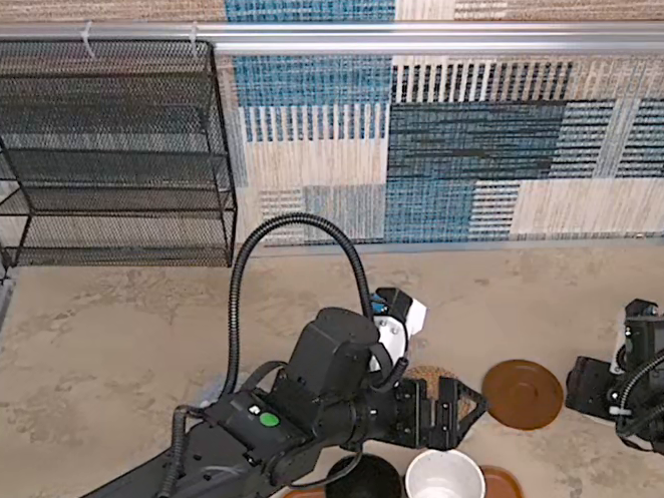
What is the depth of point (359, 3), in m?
0.949
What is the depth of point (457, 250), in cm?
125.5
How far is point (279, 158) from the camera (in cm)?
113.9
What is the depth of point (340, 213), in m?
1.212
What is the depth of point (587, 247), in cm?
123.7
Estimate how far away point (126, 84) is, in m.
1.036
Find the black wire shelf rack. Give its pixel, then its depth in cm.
(77, 153), 111.5 cm
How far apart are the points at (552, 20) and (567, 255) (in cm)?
39.2
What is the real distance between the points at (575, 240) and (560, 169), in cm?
14.7
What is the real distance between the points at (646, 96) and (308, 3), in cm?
49.3
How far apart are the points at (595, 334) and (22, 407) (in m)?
0.822
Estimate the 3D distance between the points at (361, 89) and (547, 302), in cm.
42.1
